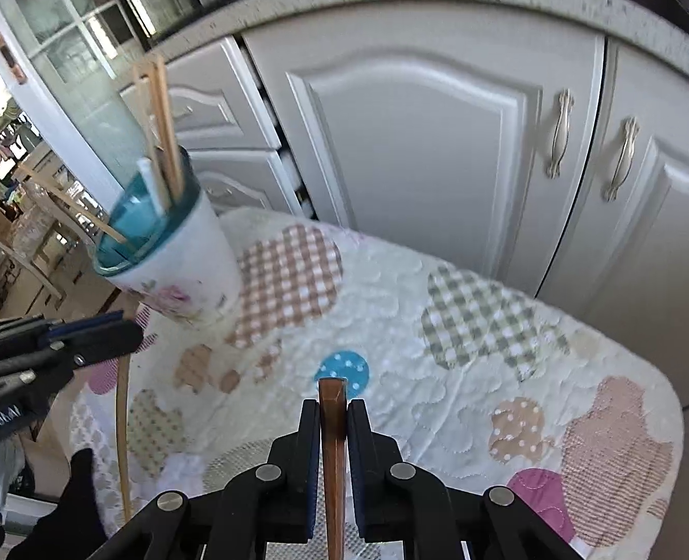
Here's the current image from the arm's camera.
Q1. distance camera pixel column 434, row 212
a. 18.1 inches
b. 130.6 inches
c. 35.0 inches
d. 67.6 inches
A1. a

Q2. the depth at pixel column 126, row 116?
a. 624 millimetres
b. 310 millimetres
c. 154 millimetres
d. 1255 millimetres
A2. a

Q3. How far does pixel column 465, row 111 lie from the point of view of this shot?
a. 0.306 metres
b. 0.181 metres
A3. a

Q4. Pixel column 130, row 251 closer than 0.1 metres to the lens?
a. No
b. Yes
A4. a

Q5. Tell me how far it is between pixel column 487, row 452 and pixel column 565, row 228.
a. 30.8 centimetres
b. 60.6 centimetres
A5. a

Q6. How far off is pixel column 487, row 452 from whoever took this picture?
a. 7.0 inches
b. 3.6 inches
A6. a

